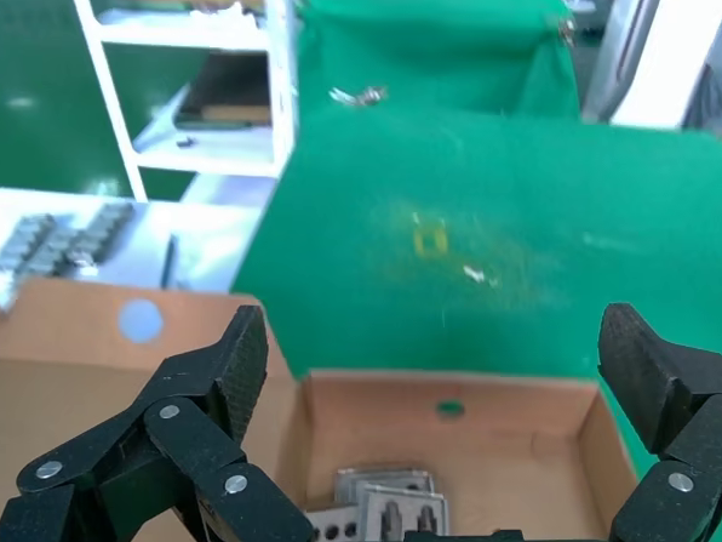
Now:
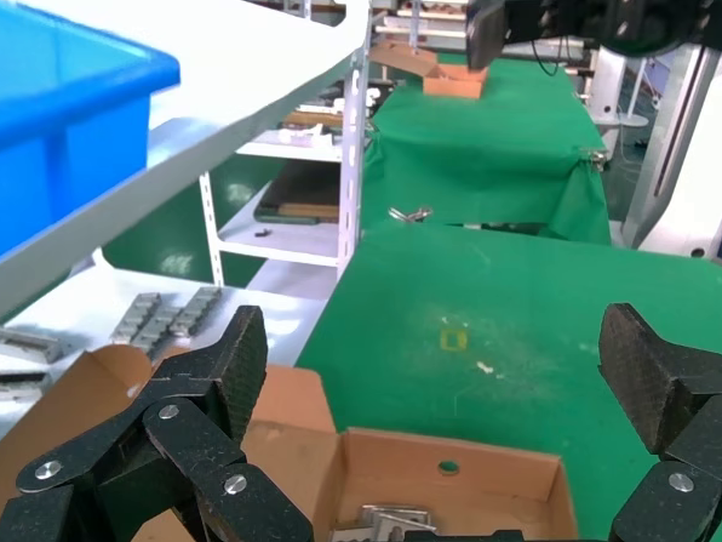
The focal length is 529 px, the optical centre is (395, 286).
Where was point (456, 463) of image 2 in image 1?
[459, 403]
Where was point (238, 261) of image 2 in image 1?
[160, 176]
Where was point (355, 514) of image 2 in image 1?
[329, 483]
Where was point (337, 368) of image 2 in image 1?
[285, 289]
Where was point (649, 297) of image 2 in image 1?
[652, 177]
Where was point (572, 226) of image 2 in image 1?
[539, 108]
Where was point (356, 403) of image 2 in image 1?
[314, 331]
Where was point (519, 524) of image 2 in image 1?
[542, 471]
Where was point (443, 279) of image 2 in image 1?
[409, 169]
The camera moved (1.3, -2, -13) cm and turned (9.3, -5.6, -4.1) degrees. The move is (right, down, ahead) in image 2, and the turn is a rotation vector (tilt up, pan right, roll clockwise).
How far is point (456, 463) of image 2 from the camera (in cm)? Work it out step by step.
In image 1: (459, 403)
Lens distortion: small
Corrected for the turn = (459, 403) rotated by (-9.3, 5.6, 4.1) degrees = (505, 507)
Shift in x = 505 - 456 = 49 px
Pixels from centre = 505 - 395 = 110 px
Depth = (focal length * move right - pixels from centre * move ahead) / shift = (529 * 1.3 - 110 * (-13)) / 49 = (687.7 - (-1430)) / 49 = 2117.7 / 49 = 43.2 cm
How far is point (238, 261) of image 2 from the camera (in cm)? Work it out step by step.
In image 1: (160, 176)
Lens distortion: small
Corrected for the turn = (160, 176) rotated by (-9.3, 5.6, 4.1) degrees = (229, 252)
Shift in x = 229 - 238 = -9 px, too small to triangulate
Depth: about 206.6 cm
